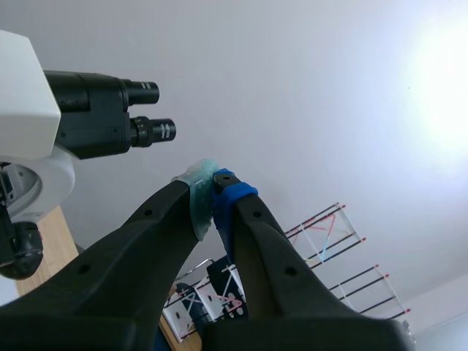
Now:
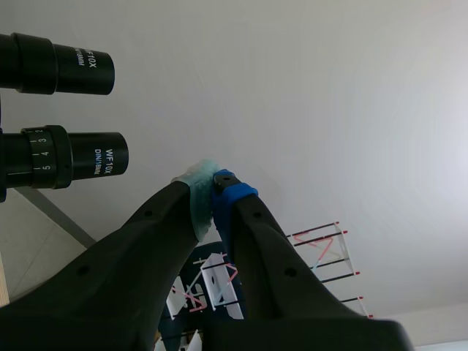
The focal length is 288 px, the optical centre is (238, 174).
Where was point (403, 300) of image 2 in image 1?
[421, 268]
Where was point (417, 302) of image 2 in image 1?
[435, 266]
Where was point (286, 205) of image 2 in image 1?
[288, 199]
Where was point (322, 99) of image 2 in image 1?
[294, 100]
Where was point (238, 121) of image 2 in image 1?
[230, 134]
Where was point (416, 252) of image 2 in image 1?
[417, 217]
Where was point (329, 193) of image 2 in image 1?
[323, 180]
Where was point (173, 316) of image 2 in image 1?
[212, 316]
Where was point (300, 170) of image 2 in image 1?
[293, 165]
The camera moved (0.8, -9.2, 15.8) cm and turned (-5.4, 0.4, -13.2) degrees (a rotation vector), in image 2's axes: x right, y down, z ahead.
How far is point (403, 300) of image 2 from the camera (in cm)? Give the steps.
In image 1: (421, 268)
Lens distortion: small
Without the rotation = (421, 268) rotated by (5.4, -0.4, 13.2) degrees = (390, 276)
Shift in y = 276 − 300 = -24 px
Pixels from centre = 276 − 174 = 102 px
Depth = (focal length × move down − pixels from centre × move ahead) / shift = (288 × (-9.2) − 102 × 15.8) / (-24) = (-2649.6 − 1611.6) / (-24) = -4261.2 / (-24) = 177.5 cm
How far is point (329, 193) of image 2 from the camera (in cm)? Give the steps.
In image 1: (323, 180)
Lens distortion: small
Without the rotation = (323, 180) rotated by (5.4, -0.4, 13.2) degrees = (320, 172)
Shift in y = 172 − 193 = -21 px
Pixels from centre = 172 − 174 = -2 px
Depth = (focal length × move down − pixels from centre × move ahead) / shift = (288 × (-9.2) − (-2) × 15.8) / (-21) = (-2649.6 − (-31.6)) / (-21) = -2618 / (-21) = 124.7 cm
